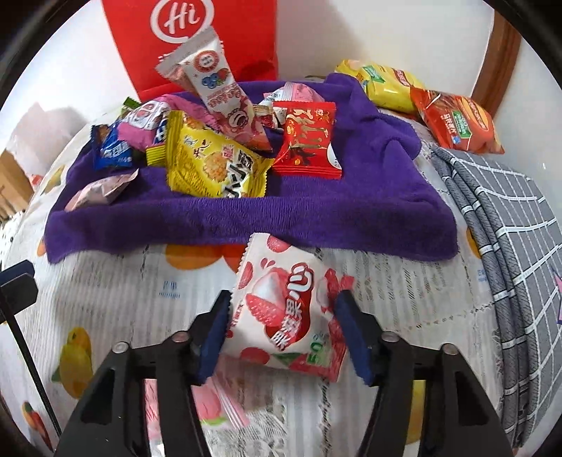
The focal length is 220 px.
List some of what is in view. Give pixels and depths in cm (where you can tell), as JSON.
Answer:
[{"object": "purple towel", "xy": [368, 197]}, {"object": "pink packet", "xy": [207, 401], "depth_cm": 9.0}, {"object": "grey checked cloth", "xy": [509, 246]}]

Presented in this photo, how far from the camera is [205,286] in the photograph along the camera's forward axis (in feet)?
0.41

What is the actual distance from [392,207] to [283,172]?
91mm

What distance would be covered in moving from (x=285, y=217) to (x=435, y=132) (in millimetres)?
249

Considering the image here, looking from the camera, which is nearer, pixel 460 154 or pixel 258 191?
pixel 258 191

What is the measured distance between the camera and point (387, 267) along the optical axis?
132 mm

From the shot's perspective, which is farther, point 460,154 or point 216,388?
point 460,154

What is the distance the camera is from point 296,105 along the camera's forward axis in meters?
0.16

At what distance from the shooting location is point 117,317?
11.1 cm

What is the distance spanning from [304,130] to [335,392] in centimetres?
18.0

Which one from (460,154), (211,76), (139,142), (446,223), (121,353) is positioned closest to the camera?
(121,353)

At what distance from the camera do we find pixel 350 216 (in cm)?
11.6

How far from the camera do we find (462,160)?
0.15 metres

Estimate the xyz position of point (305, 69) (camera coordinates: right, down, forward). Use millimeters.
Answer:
(37, -317, 309)

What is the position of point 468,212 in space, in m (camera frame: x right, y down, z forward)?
(0.170, -0.025, 0.146)

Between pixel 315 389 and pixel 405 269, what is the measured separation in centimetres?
9.7

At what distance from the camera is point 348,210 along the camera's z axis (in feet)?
0.37

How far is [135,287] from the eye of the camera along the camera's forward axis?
123 millimetres
